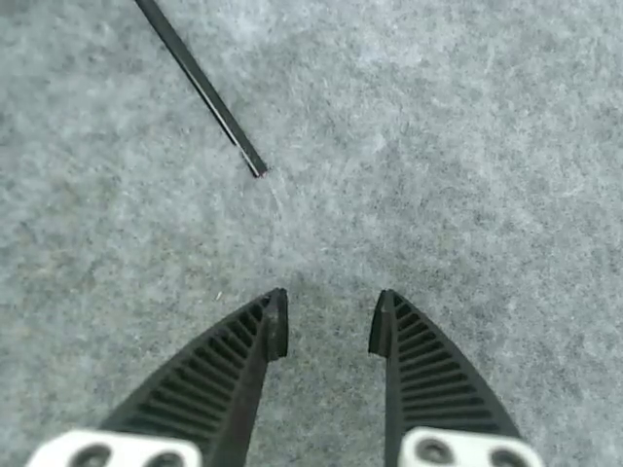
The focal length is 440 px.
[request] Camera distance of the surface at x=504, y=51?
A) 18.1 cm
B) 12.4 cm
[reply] A
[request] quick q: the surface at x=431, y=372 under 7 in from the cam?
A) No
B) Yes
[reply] B
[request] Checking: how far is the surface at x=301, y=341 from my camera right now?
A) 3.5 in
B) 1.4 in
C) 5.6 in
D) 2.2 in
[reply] C
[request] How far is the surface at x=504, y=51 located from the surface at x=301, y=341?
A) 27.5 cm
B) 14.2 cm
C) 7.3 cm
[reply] B
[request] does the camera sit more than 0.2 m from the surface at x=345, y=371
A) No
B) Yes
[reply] A
